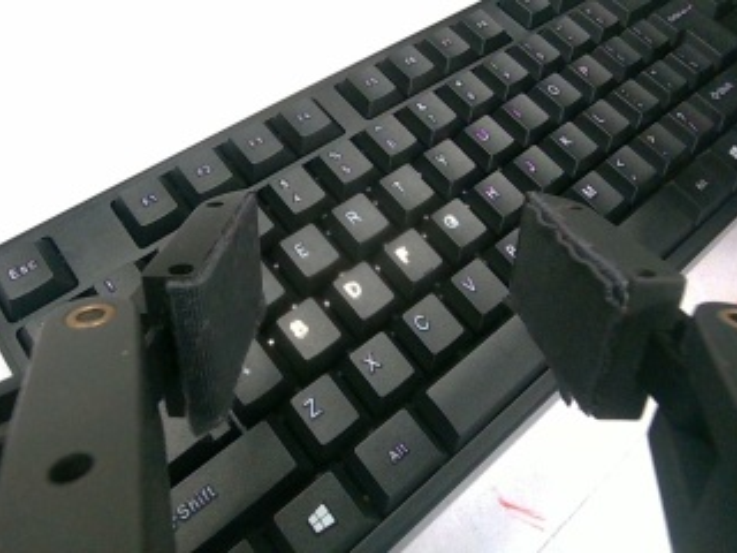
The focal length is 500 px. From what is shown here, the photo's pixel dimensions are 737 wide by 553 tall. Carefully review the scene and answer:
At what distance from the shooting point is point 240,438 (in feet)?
0.393

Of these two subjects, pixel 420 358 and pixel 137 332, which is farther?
pixel 420 358

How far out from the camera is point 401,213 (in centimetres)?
15.3

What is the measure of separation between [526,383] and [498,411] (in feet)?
0.036

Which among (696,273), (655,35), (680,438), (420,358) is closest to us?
(680,438)

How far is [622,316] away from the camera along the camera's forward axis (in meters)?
0.076

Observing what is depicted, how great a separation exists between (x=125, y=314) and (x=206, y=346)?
0.043 feet

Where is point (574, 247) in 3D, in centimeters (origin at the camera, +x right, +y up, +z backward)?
(3.6, 0.5, -8.8)

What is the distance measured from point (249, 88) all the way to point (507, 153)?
0.103 m

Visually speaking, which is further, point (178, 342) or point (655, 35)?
point (655, 35)

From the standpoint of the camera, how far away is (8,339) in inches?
4.96

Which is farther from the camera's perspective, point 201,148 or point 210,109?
point 210,109

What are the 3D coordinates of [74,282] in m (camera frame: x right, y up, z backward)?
(-0.081, -0.002, -0.135)

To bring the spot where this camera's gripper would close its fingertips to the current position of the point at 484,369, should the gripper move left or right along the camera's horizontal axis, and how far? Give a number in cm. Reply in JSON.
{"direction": "right", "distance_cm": 3.0}

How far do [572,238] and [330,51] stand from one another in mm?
160

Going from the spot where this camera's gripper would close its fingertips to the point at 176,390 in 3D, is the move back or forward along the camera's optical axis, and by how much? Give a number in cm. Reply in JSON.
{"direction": "back", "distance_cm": 2.7}

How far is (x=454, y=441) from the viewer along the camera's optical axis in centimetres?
12.8

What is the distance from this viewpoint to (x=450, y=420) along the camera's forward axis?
0.420 ft

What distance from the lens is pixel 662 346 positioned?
74 mm

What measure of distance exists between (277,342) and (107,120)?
0.374 ft

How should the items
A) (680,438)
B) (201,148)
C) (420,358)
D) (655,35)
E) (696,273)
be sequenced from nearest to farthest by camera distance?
(680,438), (420,358), (201,148), (696,273), (655,35)

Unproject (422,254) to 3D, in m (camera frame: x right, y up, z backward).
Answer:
(0.016, 0.006, -0.147)

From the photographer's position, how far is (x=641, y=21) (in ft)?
0.678

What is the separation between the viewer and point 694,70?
0.650 feet

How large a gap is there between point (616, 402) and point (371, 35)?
19.0 cm

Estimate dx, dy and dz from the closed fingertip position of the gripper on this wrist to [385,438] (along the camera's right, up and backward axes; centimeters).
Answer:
(0.2, -4.5, -1.7)

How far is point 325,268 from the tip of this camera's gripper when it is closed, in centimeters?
3.7
